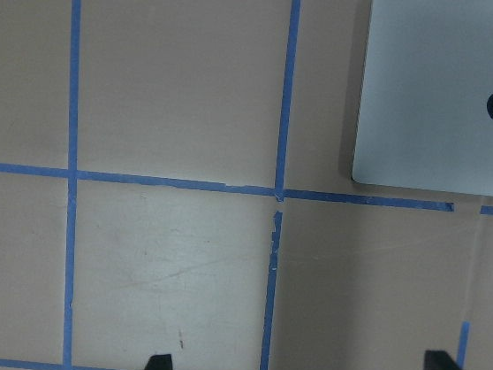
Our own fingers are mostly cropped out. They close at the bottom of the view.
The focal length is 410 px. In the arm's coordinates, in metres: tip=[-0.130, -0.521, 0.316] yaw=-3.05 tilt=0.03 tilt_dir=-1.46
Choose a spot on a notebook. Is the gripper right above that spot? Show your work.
Notebook: pixel (446, 97)
Going straight down, the gripper lands at: (276, 239)
Gap right in the image: about 0.190 m
Gap up in the image: about 0.157 m
Image right, in the arm's axes = (cos(yaw), sin(yaw)) = (cos(-3.05), sin(-3.05)) = (-0.996, -0.091)
Image up, in the arm's axes = (-sin(yaw), cos(yaw)) = (0.091, -0.996)
Move = gap right * image right + gap up * image up = 0.190 * (-0.996, -0.091) + 0.157 * (0.091, -0.996) = (-0.175, -0.174) m
Goal = tip + move = (-0.130, -0.521) + (-0.175, -0.174) = (-0.305, -0.695) m
Length of the move = sqrt((-0.175)^2 + (-0.174)^2) = 0.247 m
Lined up (within 0.02 m)? 0.247 >= 0.02, so no
